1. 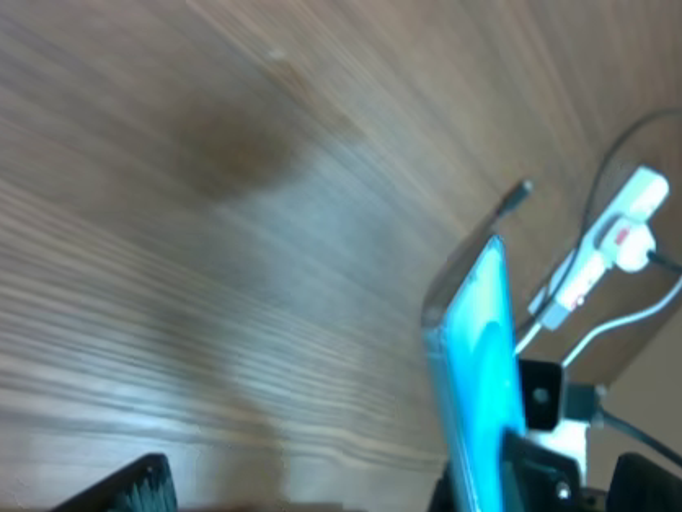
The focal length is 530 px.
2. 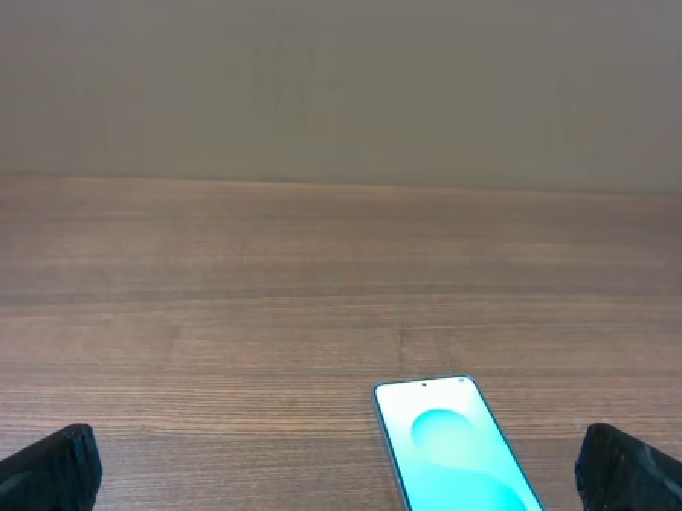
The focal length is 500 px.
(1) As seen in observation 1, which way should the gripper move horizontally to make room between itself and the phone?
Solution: left
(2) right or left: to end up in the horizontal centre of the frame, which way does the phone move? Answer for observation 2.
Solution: left
